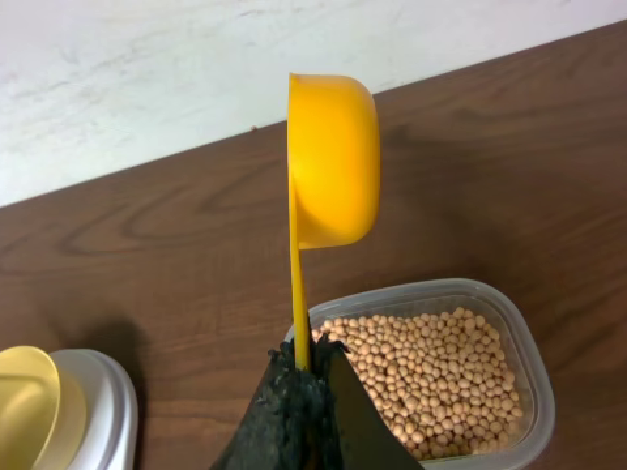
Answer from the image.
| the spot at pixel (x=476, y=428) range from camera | 26.7 cm |
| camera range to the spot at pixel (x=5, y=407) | 35.3 cm |
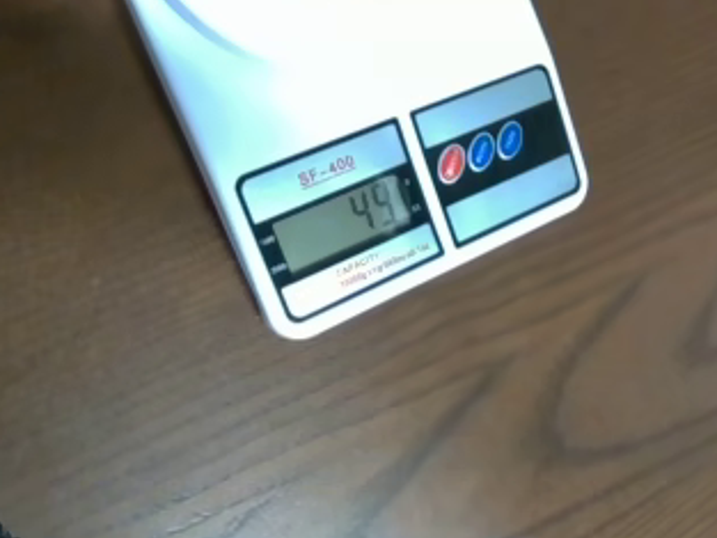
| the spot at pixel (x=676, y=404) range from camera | 34.4 cm |
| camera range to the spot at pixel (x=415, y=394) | 29.8 cm |
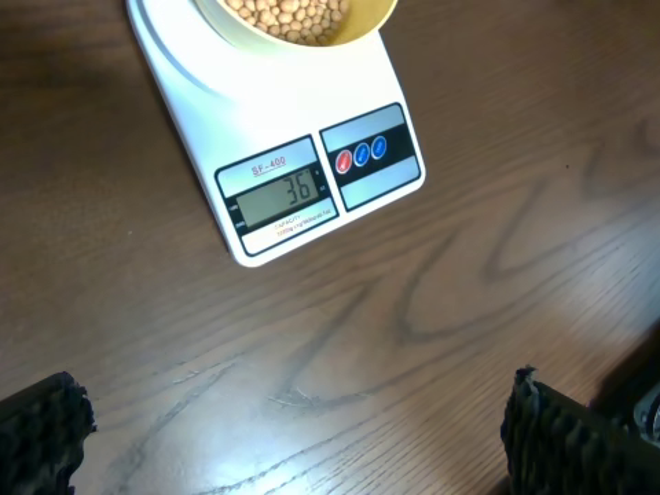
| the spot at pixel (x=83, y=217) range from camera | 23.8 cm |
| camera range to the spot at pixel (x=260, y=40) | 20.9 cm |
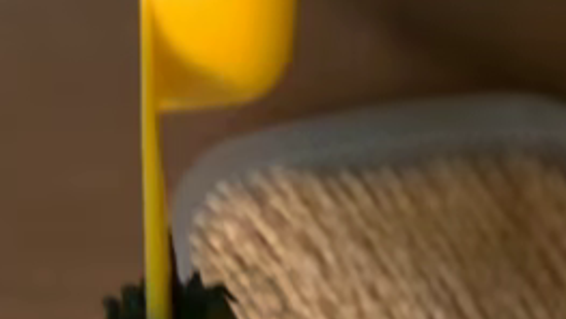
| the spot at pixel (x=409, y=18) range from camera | 35.7 cm |
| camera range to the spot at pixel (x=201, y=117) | 35.5 cm |
